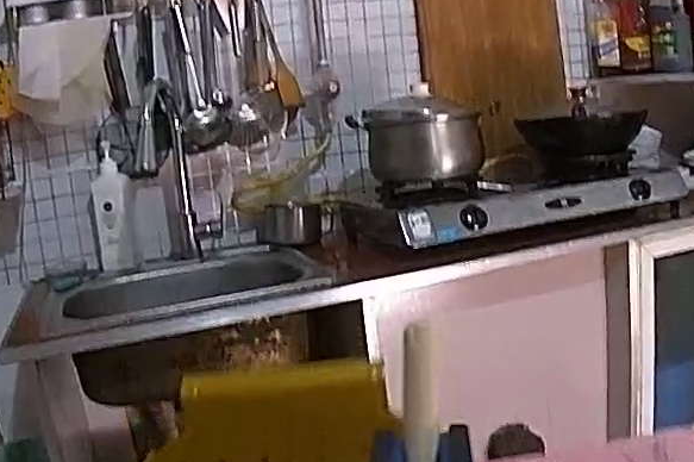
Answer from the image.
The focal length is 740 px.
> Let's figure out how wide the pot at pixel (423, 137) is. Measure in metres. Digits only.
0.25
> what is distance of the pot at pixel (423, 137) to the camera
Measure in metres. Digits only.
1.45
